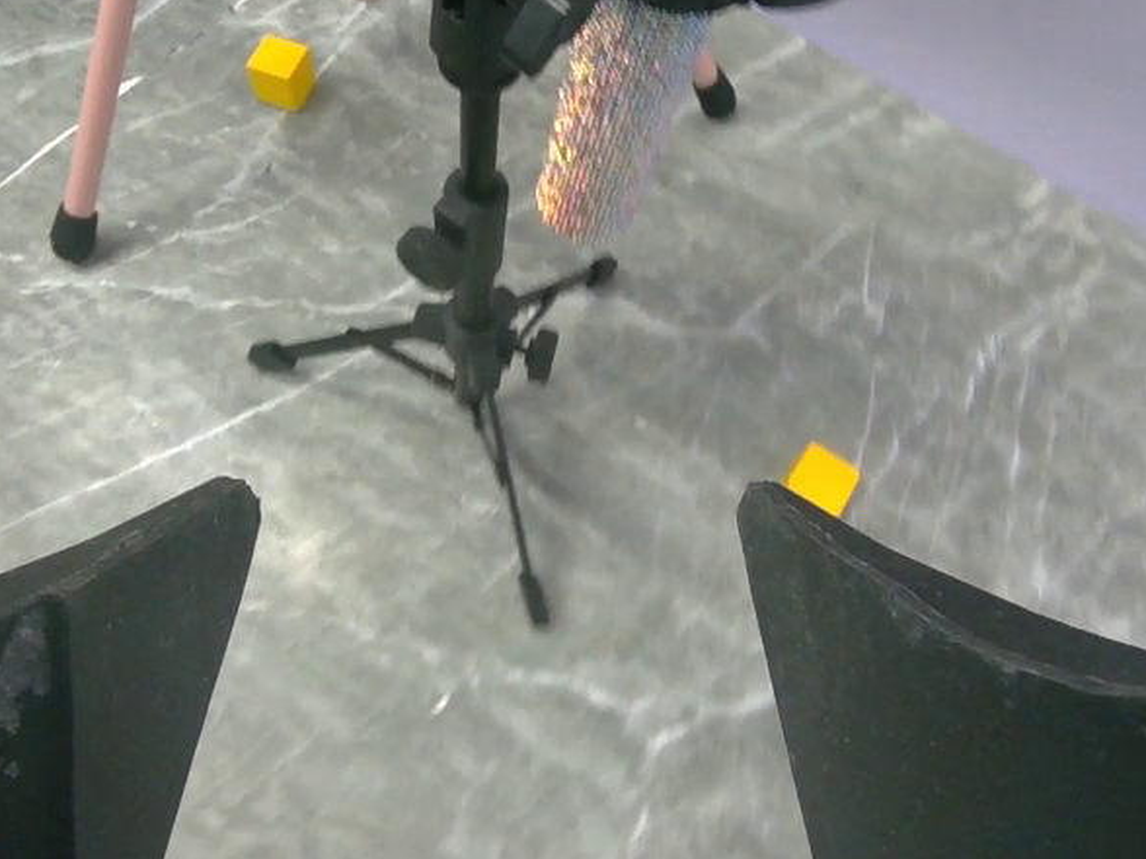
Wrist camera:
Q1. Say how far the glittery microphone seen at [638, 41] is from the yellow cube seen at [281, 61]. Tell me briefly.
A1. Around 0.268 meters, point to point.

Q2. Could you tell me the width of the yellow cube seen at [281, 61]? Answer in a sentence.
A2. I'd put it at 0.034 meters.

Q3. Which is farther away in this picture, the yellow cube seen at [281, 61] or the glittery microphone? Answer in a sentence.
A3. The yellow cube lies farther out.

